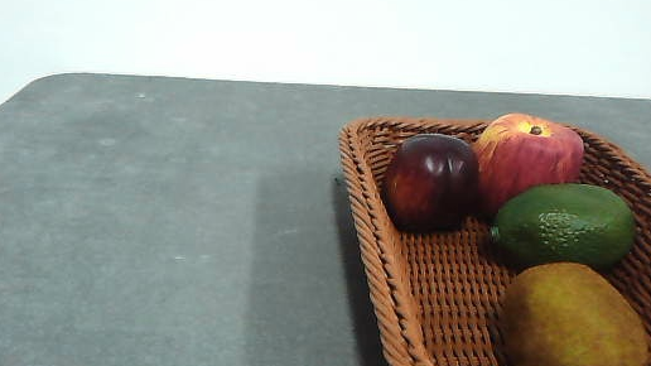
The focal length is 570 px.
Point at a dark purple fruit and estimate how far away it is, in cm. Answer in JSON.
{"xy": [430, 181], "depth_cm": 36.5}
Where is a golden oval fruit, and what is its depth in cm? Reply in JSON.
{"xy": [573, 330], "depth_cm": 24.8}
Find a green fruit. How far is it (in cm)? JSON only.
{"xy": [564, 225], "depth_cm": 32.7}
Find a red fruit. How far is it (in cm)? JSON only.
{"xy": [529, 153], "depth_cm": 36.5}
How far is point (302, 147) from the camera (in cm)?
54.3
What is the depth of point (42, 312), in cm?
32.1
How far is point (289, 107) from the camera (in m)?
0.64
